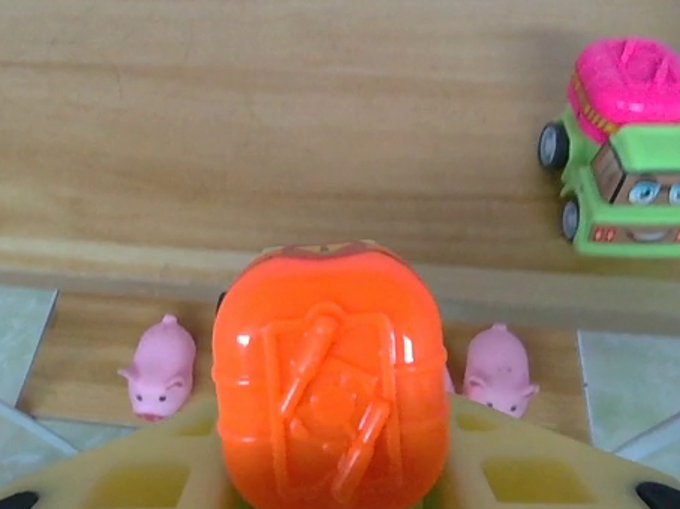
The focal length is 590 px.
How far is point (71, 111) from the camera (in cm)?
17.8
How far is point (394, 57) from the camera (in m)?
0.188
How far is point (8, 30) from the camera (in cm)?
20.0
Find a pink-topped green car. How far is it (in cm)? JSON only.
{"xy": [622, 144], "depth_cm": 13.2}
